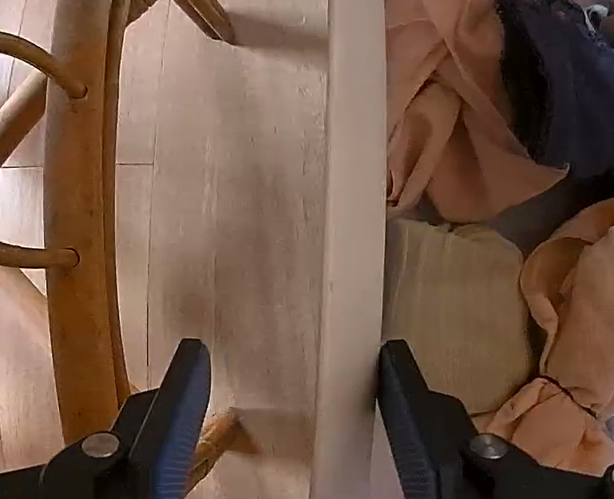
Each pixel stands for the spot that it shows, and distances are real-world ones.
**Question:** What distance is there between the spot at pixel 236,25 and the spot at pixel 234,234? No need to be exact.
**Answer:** approximately 254 mm

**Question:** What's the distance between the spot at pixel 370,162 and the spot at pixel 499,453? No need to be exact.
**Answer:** approximately 77 mm

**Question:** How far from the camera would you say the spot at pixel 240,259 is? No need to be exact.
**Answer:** approximately 556 mm

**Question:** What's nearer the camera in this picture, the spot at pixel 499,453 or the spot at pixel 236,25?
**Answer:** the spot at pixel 499,453

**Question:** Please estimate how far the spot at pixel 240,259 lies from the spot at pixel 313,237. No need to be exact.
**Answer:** approximately 86 mm

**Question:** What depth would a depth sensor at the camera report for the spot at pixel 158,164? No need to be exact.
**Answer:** approximately 560 mm

